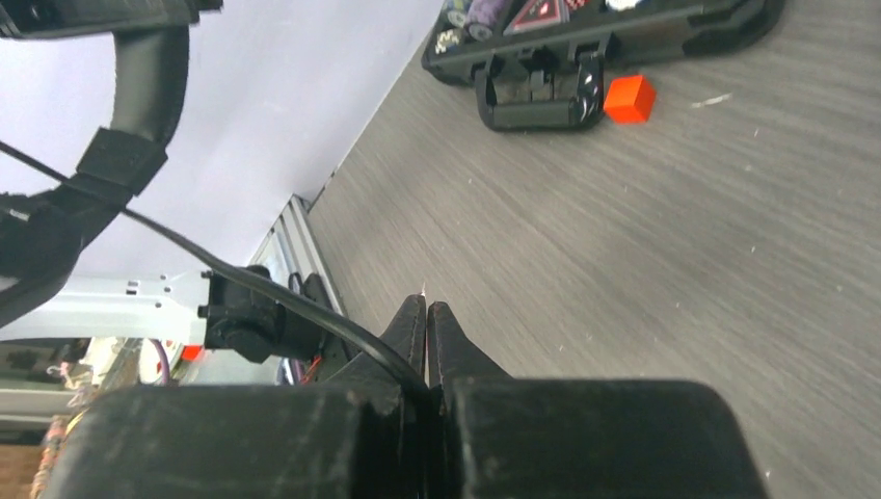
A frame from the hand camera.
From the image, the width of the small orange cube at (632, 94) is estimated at 3.6 centimetres.
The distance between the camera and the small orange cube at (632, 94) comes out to 32.9 centimetres.
